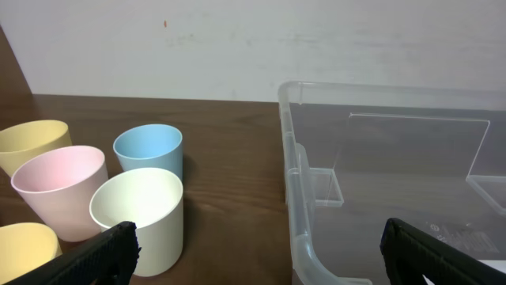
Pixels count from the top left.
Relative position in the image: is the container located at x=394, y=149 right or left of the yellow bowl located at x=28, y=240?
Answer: Right
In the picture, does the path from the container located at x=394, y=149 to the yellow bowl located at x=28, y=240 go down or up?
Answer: Down
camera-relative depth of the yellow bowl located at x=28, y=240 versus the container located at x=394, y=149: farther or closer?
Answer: Closer
